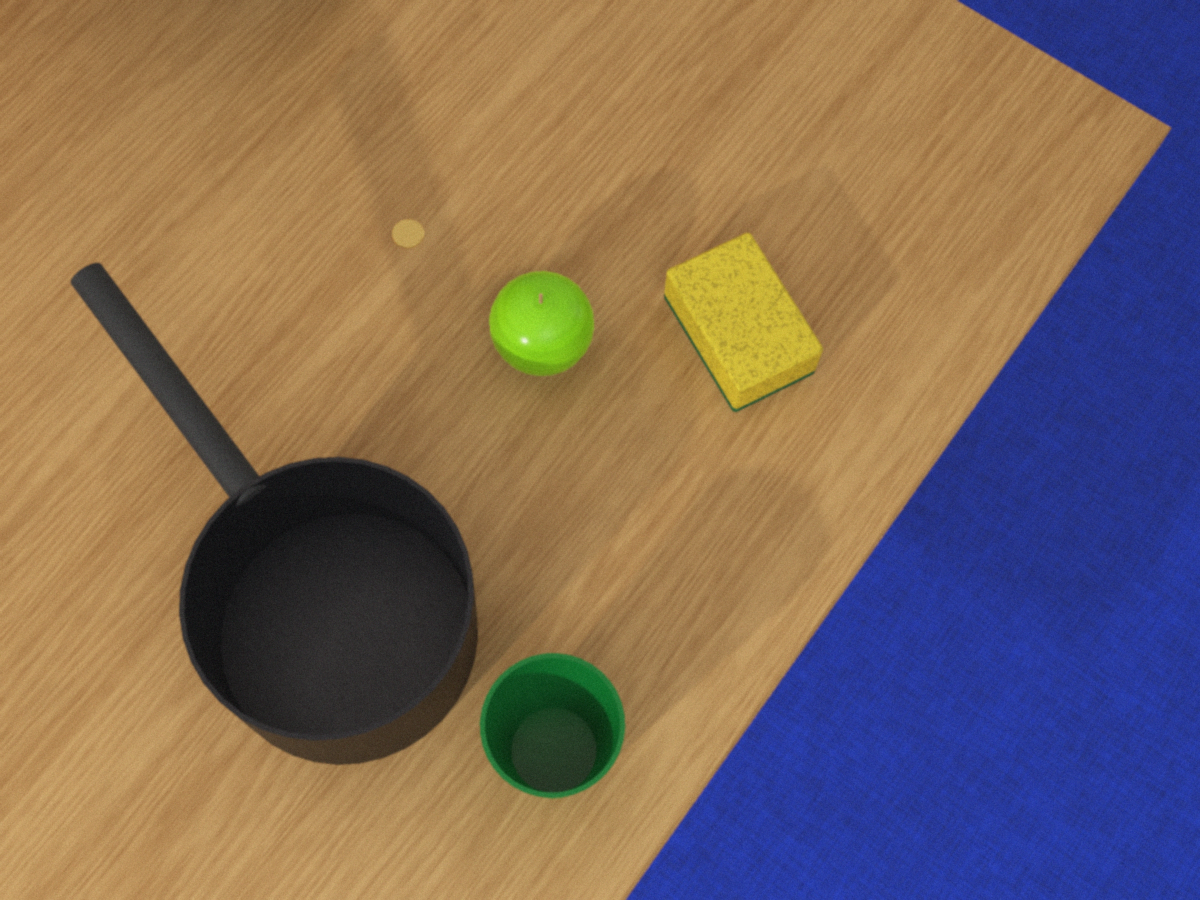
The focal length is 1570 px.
### Quick one: depth of the pot at pixel (x=311, y=581)?
100.7 cm, roughly.

### Estimate depth: the coin at pixel (x=408, y=233).
The camera is 110.1 cm from the coin at pixel (x=408, y=233).

### Camera distance of point (x=166, y=296)?
Somewhere near 108.2 cm.

### How far from the camera would you say the sponge at pixel (x=742, y=322) is?
Depth: 103.9 cm.

### For the log: distance between point (x=339, y=140) and point (x=626, y=380)?
It's about 27.7 cm.

